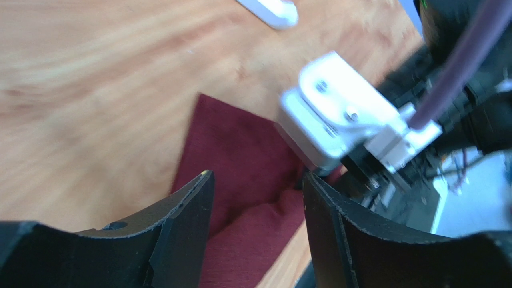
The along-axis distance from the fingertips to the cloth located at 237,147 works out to 9 centimetres.
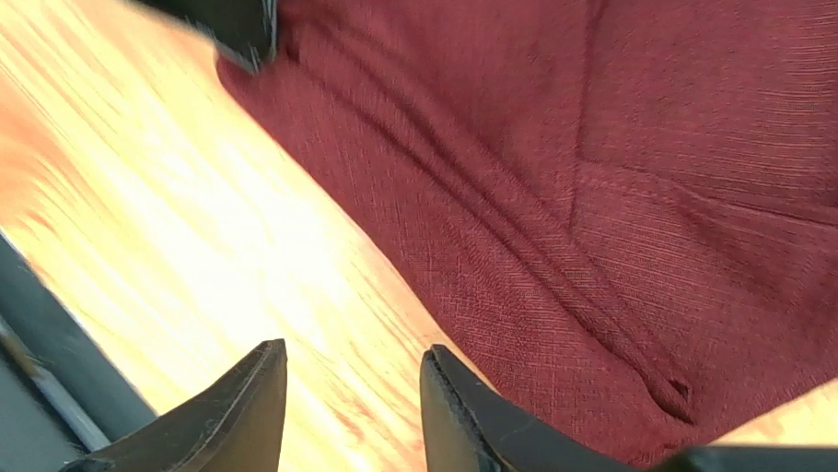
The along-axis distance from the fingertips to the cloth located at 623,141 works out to 10 centimetres.
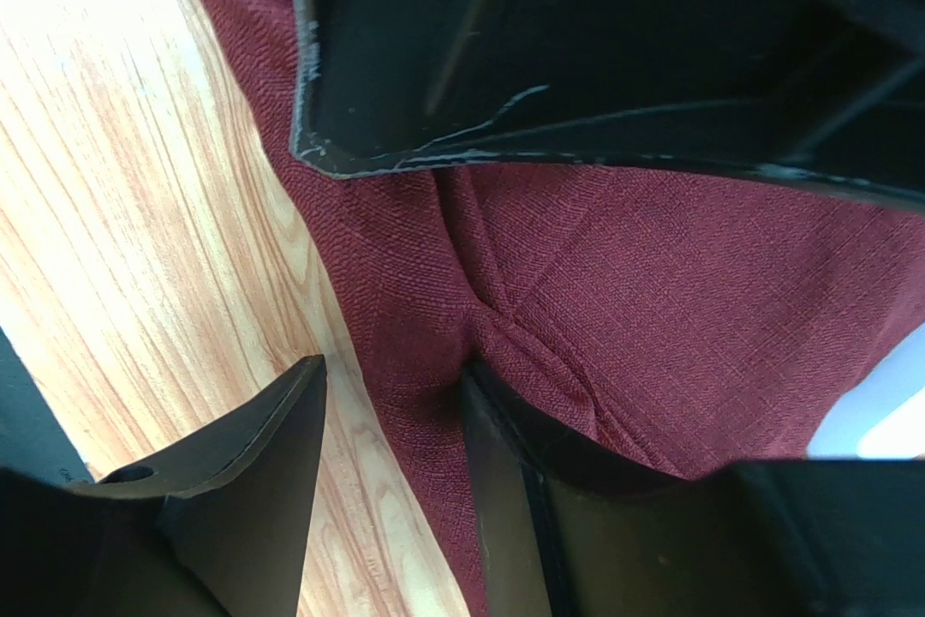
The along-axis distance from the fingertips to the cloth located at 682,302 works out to 3 centimetres.
